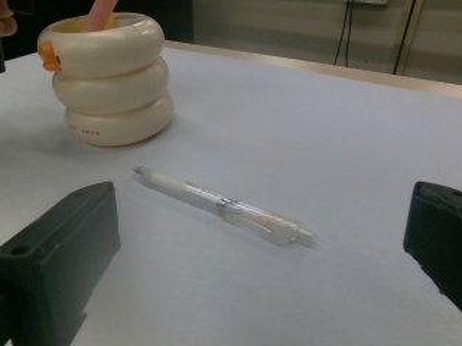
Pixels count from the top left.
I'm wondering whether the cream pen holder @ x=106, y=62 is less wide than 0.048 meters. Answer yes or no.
no
